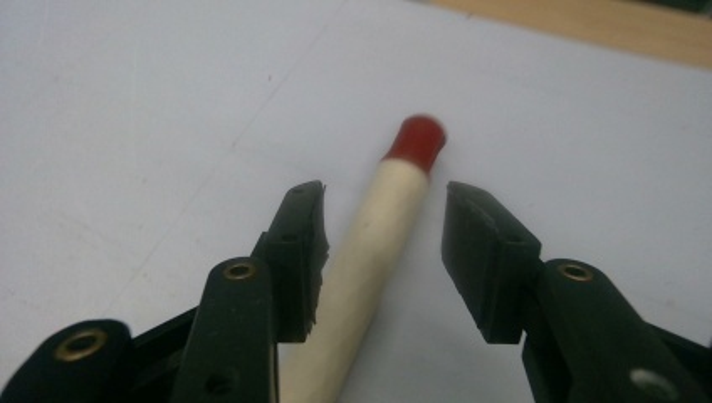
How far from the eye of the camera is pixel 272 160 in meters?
0.18

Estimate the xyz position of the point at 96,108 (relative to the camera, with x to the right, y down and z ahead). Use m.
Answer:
(-0.138, -0.050, 0.193)

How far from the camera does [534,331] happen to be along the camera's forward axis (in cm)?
7.0

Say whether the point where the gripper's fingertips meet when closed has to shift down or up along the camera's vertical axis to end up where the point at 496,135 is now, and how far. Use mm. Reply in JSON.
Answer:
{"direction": "up", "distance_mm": 42}

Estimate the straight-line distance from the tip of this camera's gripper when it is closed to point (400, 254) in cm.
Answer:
4.2

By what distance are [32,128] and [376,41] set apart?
192 mm

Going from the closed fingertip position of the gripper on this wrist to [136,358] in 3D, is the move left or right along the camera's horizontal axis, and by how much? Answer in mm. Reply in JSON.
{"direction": "left", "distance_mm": 46}

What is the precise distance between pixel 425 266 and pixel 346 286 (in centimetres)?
3.9

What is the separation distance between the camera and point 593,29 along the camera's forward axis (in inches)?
9.90

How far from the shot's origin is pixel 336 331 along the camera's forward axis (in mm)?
119

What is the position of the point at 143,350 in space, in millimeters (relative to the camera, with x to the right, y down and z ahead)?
(-37, 26, 63)

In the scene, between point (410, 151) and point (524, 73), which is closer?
point (410, 151)

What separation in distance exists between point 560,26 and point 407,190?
20.5cm

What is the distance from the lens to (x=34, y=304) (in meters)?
0.14

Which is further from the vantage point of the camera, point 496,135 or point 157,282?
point 496,135

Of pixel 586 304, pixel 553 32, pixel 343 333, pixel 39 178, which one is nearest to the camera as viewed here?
pixel 586 304

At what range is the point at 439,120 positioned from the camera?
7.40 inches

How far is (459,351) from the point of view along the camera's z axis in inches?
5.21

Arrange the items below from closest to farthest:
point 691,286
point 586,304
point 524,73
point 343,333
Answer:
point 586,304, point 343,333, point 691,286, point 524,73

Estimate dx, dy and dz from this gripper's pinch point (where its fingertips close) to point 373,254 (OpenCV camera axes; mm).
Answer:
(-2, 10, 18)

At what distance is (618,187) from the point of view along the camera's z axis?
16.7cm

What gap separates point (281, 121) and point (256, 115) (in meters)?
0.01

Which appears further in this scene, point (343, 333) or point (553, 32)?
point (553, 32)

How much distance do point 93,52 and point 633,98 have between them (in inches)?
12.13

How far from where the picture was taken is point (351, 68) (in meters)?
0.21

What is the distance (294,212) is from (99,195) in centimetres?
12.8

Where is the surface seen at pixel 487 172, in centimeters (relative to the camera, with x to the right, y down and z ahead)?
(6.3, -1.4, 17.1)
